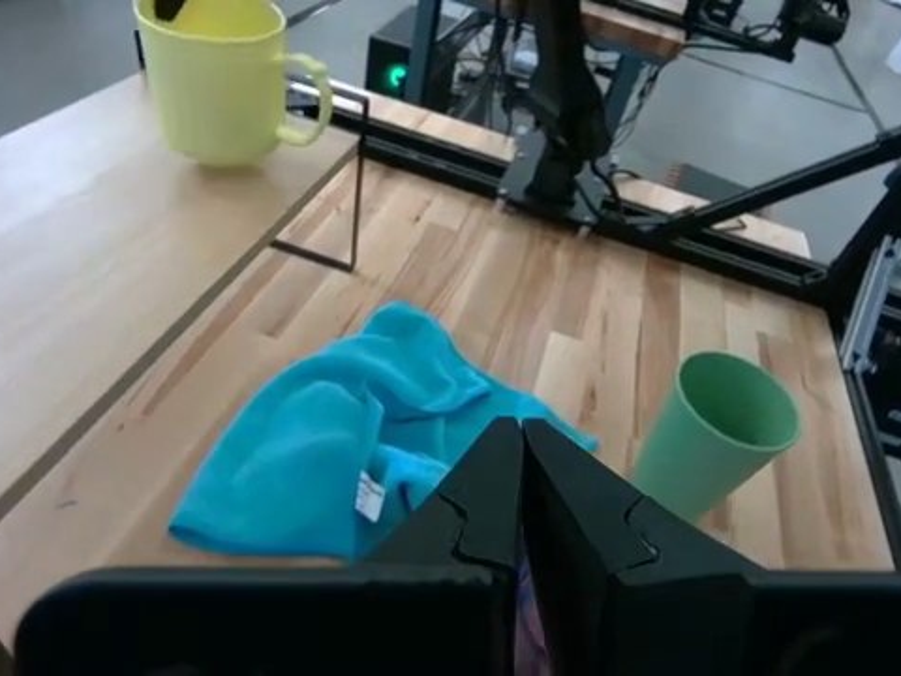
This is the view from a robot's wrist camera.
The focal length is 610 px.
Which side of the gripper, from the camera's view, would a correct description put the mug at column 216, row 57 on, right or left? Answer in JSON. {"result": "left"}
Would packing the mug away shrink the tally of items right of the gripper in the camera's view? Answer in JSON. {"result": "no"}
